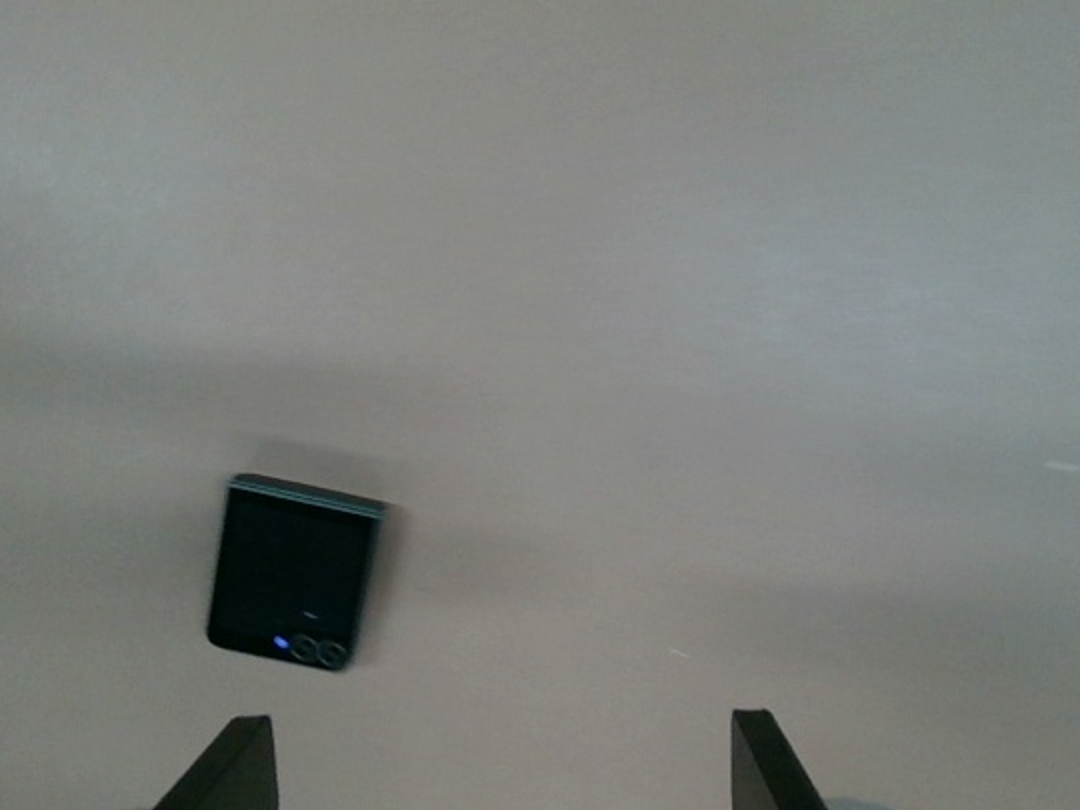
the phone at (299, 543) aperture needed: 7.1 cm
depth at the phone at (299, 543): 35.8 cm
